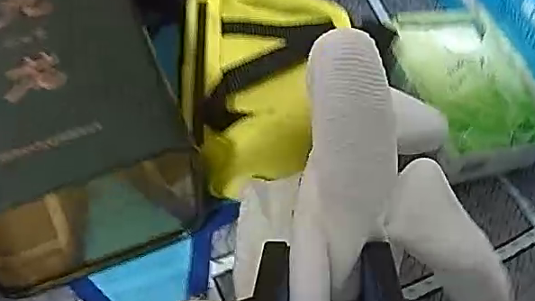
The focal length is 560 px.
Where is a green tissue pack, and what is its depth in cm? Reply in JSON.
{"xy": [469, 88], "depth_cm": 21.8}
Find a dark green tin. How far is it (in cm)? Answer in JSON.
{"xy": [46, 79], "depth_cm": 15.1}
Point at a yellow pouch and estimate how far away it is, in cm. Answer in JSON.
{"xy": [253, 70], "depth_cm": 21.5}
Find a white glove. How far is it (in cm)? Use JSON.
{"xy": [348, 124], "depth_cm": 11.3}
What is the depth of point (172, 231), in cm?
18.8
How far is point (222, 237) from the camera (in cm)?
19.7
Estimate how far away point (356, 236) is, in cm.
11.1
